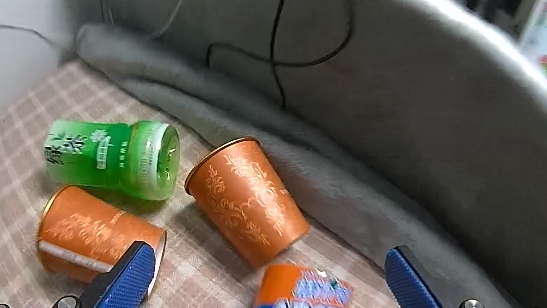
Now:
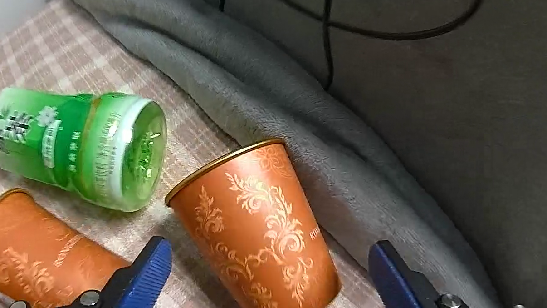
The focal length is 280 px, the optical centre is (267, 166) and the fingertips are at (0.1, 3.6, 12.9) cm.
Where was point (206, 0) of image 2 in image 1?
[196, 60]
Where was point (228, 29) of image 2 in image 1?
[213, 78]
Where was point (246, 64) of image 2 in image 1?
[228, 100]
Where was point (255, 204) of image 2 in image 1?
[242, 171]
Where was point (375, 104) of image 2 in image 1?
[316, 111]
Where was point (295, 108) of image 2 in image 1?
[264, 124]
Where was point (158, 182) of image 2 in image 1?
[175, 186]
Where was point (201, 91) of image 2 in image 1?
[199, 122]
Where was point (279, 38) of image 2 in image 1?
[249, 82]
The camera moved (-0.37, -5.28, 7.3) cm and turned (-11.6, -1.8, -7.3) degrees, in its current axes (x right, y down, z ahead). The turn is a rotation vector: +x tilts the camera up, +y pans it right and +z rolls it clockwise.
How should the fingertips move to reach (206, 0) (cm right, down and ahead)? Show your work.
Match in image 1: (196, 60)
Lens distortion: too large to triangulate
Depth ~ 18.7 cm
Right of the camera ~ -4.8 cm
Down from the camera ~ -12.9 cm
From the fingertips = (right, down, depth) - fingertips = (-4.8, -12.9, 18.7) - (0.1, 3.6, 12.9) = (-4.9, -16.5, 5.8) cm
Between the fingers? no
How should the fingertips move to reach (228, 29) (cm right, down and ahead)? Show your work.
Match in image 1: (213, 78)
Lens distortion: too large to triangulate
Depth ~ 17.3 cm
Right of the camera ~ -2.6 cm
Down from the camera ~ -9.3 cm
From the fingertips = (right, down, depth) - fingertips = (-2.6, -9.3, 17.3) - (0.1, 3.6, 12.9) = (-2.7, -12.9, 4.4) cm
Between the fingers? no
